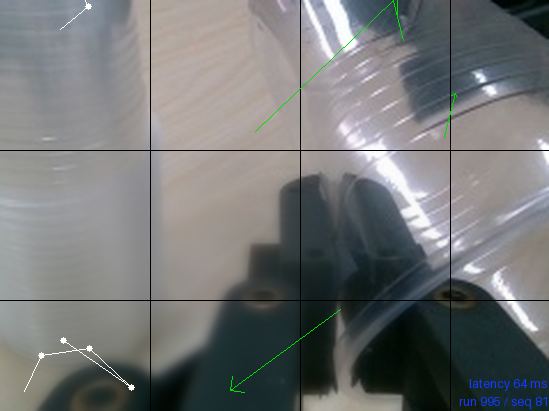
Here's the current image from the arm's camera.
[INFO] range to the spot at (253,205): 29.6 cm.
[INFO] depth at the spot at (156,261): 20.7 cm.
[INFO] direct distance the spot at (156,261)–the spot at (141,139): 6.2 cm.
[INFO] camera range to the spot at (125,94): 15.0 cm.
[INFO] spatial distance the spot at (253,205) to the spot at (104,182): 14.6 cm.
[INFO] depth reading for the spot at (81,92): 13.7 cm.
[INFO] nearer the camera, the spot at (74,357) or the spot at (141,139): The spot at (141,139).
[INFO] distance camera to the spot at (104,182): 15.6 cm.
